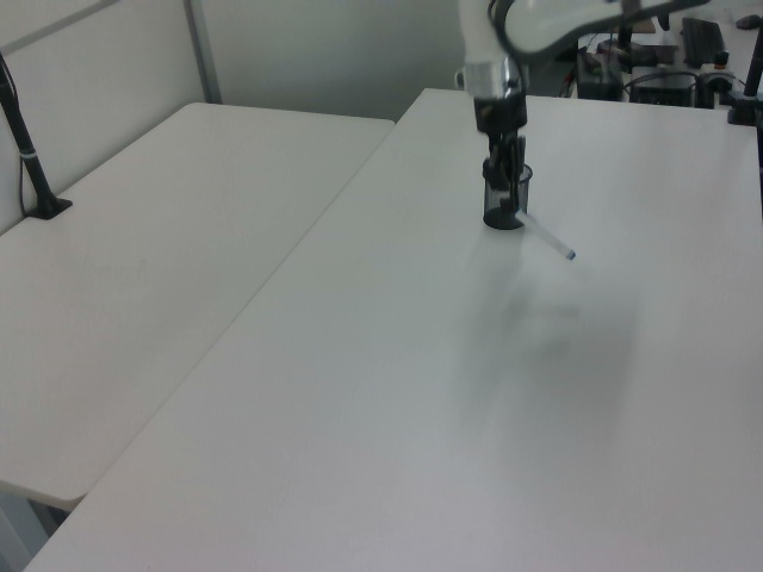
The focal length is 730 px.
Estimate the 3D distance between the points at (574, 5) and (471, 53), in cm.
18.8
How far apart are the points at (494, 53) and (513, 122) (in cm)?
10.2
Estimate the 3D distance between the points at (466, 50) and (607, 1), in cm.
23.0
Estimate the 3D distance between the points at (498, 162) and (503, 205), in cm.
9.2
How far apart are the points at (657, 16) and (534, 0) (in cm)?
14.0
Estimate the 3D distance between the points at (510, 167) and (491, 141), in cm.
5.3
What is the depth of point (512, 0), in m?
0.873
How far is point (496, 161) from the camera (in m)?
1.039
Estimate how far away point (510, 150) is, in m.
1.065
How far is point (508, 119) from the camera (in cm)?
103.3
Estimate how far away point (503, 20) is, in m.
0.884
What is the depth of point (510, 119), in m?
1.034
